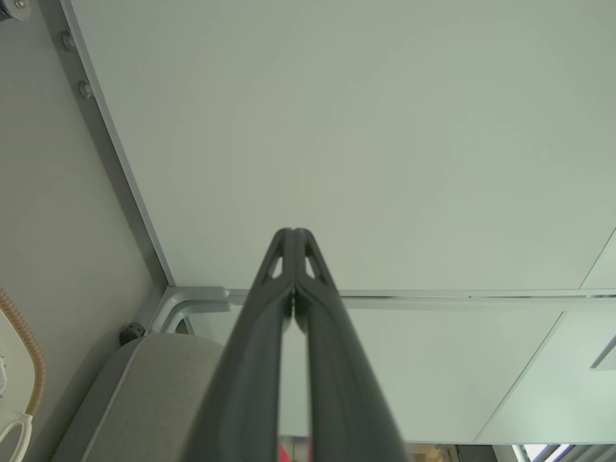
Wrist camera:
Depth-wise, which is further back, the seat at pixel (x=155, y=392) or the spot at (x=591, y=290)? The spot at (x=591, y=290)
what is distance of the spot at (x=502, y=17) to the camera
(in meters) 0.492 m
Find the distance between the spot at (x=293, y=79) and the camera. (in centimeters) 56.2 cm
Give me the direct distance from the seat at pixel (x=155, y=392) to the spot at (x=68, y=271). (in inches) 11.9 in
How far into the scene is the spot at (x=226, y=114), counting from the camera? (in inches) 23.8 in
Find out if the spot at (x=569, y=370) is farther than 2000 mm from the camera No
